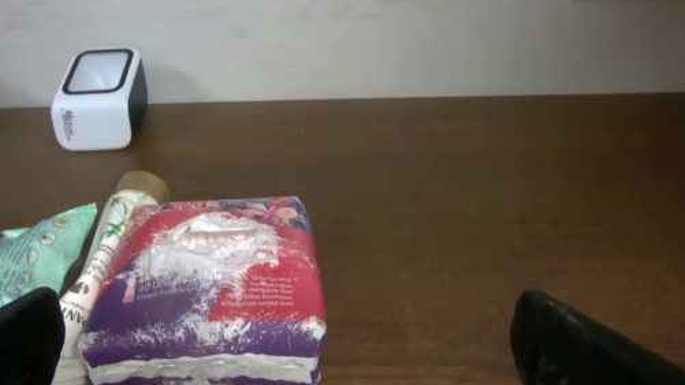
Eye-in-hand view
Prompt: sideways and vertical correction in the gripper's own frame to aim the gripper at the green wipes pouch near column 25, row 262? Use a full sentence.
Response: The alignment correction needed for the green wipes pouch near column 25, row 262 in gripper coordinates is 0.171 m to the left and 0.119 m down.

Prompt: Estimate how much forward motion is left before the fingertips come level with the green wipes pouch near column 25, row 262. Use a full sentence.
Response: For the fingertips to be even with the green wipes pouch near column 25, row 262, the arm must advance 0.164 m.

